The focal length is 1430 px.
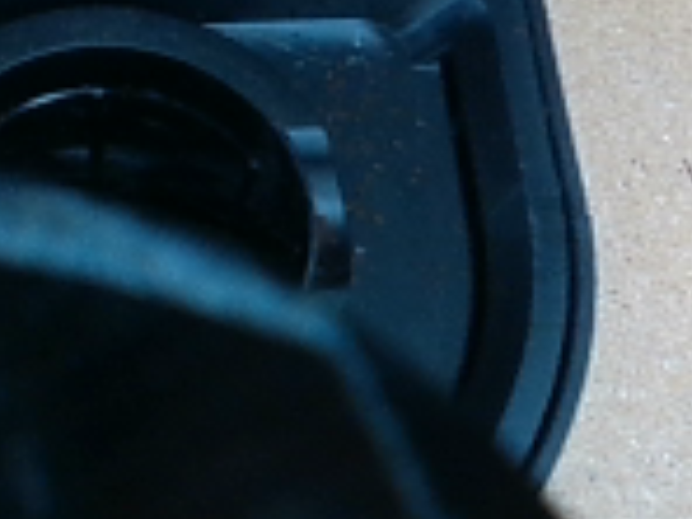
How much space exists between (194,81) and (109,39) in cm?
1.2

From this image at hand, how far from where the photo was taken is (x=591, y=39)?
0.52 meters

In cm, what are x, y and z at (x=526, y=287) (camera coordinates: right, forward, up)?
(2.3, 17.9, -0.4)

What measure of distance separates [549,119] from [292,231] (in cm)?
3.7

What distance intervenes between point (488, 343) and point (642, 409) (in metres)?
0.30

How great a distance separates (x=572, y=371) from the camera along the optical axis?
0.17 metres

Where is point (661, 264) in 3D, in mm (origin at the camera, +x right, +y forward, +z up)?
(107, 490, -2)

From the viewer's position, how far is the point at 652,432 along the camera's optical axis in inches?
18.36

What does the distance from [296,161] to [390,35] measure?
2.9 centimetres

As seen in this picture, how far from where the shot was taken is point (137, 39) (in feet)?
0.59

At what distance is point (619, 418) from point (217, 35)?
12.28 inches

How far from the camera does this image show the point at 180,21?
0.18 m

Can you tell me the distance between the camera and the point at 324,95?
193 millimetres

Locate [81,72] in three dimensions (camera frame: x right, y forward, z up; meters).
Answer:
(-0.034, 0.184, 0.024)

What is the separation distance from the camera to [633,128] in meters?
0.51

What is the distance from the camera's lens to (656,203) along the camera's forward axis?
0.50 m

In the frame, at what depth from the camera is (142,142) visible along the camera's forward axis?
0.641 feet
